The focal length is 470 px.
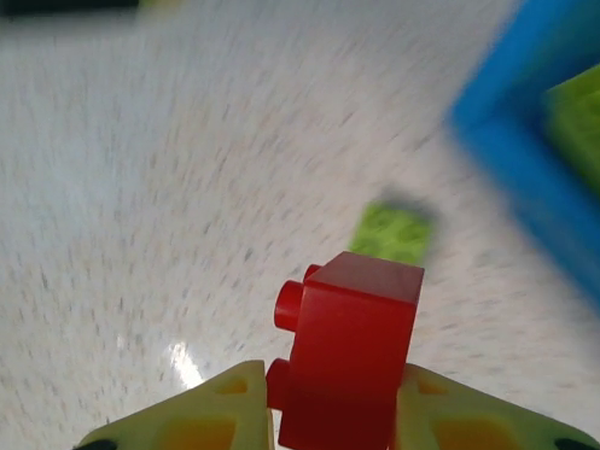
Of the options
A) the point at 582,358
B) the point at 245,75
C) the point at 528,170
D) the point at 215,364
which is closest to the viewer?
the point at 528,170

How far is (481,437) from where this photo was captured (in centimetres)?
7.0

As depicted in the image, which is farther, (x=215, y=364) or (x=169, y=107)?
(x=169, y=107)

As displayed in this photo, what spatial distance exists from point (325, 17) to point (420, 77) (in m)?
0.065

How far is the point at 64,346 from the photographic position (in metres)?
0.266

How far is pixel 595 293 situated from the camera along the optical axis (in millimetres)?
201

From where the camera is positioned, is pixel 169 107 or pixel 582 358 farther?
pixel 169 107

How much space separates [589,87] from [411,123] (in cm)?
8.2

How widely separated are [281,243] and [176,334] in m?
0.073

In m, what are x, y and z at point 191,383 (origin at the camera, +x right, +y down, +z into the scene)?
(-0.055, 0.080, 0.245)

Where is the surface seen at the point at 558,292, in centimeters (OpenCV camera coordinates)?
(11.6, 3.0, 20.6)

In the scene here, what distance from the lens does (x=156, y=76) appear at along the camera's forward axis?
279 millimetres

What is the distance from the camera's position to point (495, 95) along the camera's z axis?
0.162m

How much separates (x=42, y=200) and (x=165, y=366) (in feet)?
0.412

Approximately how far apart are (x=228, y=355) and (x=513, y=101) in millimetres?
176

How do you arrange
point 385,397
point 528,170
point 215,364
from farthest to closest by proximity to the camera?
1. point 215,364
2. point 528,170
3. point 385,397

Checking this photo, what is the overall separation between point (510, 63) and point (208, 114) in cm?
16.5

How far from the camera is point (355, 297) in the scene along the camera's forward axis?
3.21 inches

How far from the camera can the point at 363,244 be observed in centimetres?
21.2

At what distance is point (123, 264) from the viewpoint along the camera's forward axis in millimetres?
265

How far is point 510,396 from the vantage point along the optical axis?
205 millimetres

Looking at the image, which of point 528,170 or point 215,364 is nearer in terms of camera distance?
point 528,170

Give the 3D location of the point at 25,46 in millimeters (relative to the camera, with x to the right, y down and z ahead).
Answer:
(-176, -115, 309)
